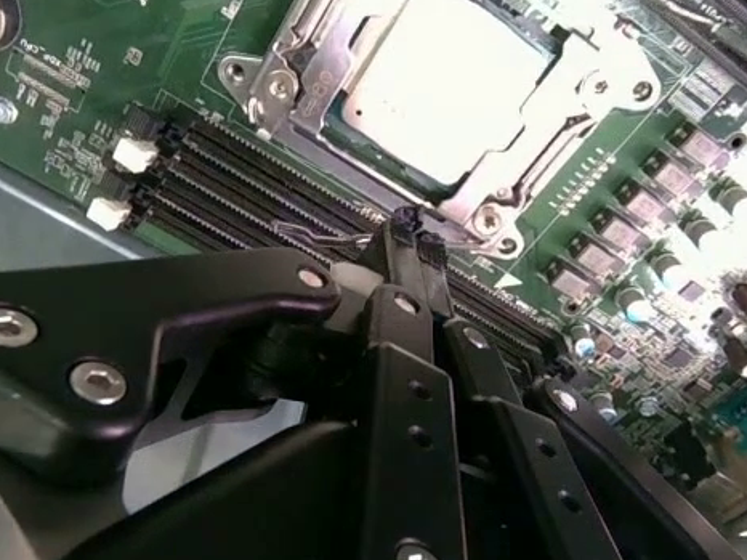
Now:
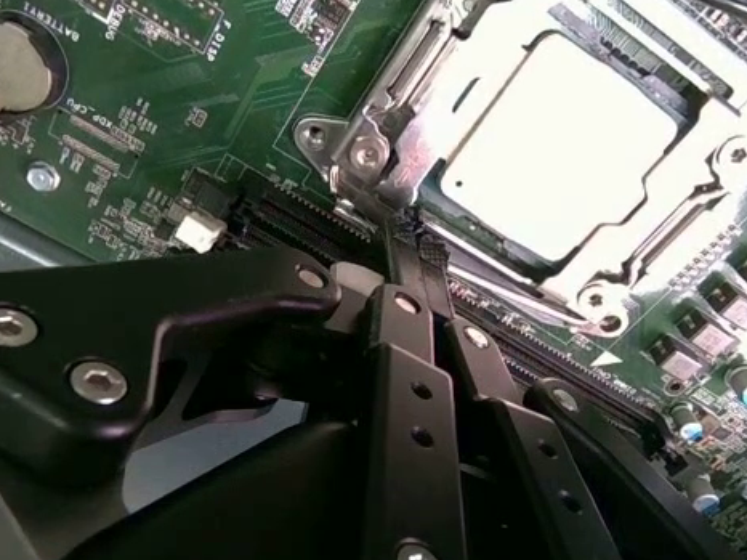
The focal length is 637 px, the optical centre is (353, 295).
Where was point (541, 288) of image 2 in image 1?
[440, 210]
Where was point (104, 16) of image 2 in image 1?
out of view
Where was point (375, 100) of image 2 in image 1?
[283, 38]
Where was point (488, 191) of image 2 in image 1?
[384, 120]
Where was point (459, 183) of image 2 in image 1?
[359, 112]
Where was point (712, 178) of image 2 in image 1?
[583, 110]
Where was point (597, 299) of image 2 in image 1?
[490, 221]
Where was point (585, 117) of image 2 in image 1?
[464, 52]
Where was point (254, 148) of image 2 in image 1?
[184, 84]
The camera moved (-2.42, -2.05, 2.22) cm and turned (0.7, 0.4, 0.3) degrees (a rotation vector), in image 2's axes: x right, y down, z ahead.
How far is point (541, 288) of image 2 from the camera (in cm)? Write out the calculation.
In image 1: (440, 210)
Lens distortion: small
Without the rotation = (440, 210) rotated by (-0.7, -0.4, -0.3) degrees = (435, 218)
Parallax in x = 435 - 541 = -106 px
Pixels from centre = 435 - 353 = 82 px
Depth = (focal length * move right - pixels from centre * move ahead) / parallax = (637 * (-2.42) - 82 * 2.22) / (-106) = (-1541.54 - 182.04) / (-106) = -1723.58 / (-106) = 16.3 cm
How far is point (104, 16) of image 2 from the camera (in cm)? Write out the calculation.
In image 1: out of view, so can't triangulate
Estimated depth: about 13.9 cm
